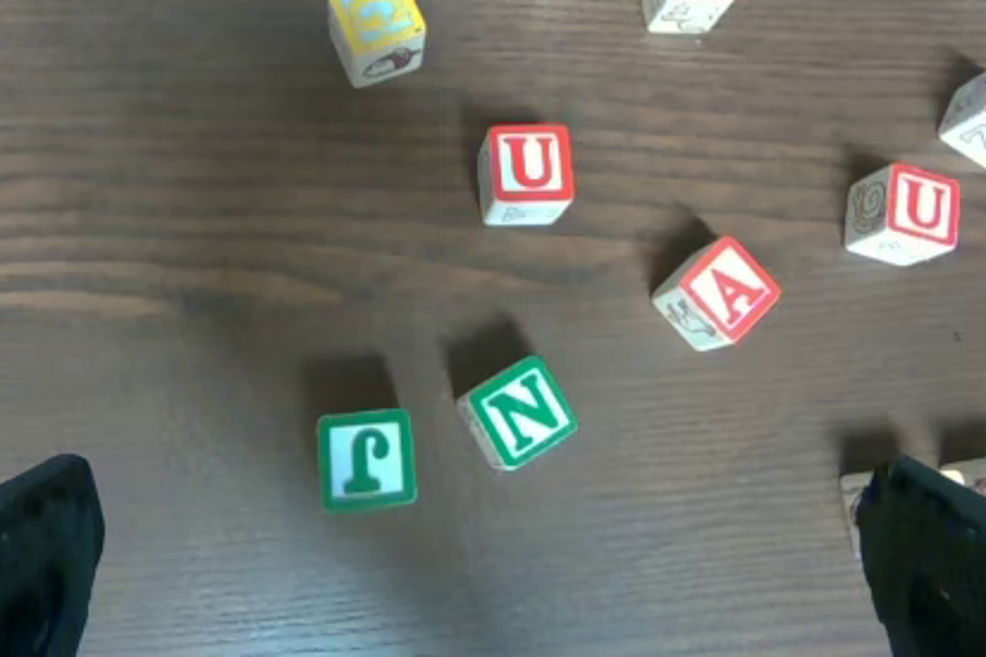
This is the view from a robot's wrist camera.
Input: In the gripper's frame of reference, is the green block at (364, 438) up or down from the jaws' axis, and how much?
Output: 100 millimeters down
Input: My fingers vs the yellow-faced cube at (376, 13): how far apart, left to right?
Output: 37 millimeters left
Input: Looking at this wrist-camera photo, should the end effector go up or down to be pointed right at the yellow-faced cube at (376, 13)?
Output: up
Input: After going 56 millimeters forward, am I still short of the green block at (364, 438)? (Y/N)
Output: Y
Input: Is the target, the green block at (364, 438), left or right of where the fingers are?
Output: left
